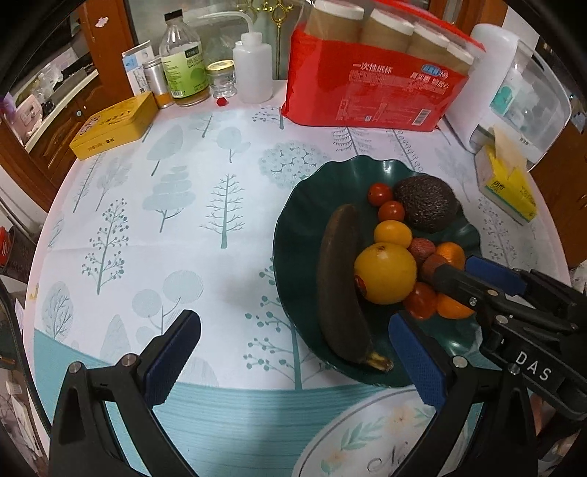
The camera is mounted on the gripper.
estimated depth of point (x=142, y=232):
8.5 inches
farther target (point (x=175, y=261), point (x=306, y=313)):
Point (x=175, y=261)
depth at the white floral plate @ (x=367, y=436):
5.7 inches
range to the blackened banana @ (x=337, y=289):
6.5 inches
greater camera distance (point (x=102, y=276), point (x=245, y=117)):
Point (x=245, y=117)
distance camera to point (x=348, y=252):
7.1 inches
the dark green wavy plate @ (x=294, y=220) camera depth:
8.0 inches
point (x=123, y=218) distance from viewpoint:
8.8 inches
